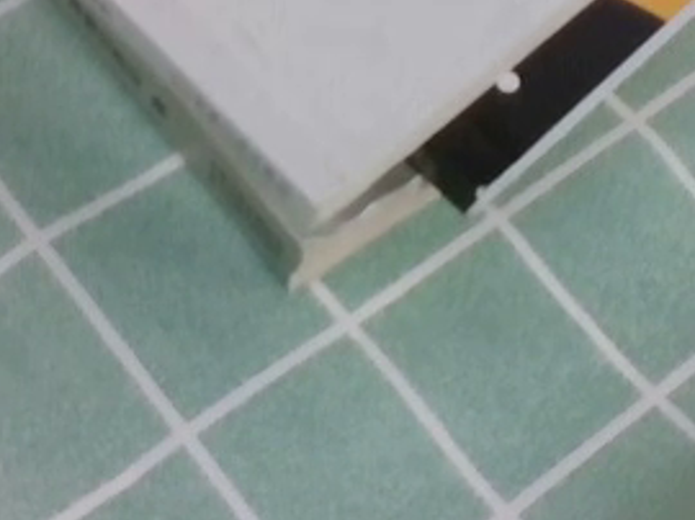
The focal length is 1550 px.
(1) Using depth, how far is pixel (639, 29) from pixel (9, 3)?
Solution: Best guess: 12.8 cm.
(2) So how far away from us is pixel (171, 232) in this picture?
Solution: Approximately 30.6 cm.
(3) From the camera, how far is pixel (639, 29)?
Solution: 29.7 cm, roughly.
(4) How far into the scene is pixel (467, 281), counting from the camera?
Solution: 31.2 cm.
(5) What is the depth value of pixel (485, 191)?
Solution: About 28.7 cm.
(6) Need depth of pixel (9, 3) from the camera.
Solution: Around 32.1 cm.
(7) What's the depth to pixel (351, 235)?
Solution: Estimated at 29.8 cm.
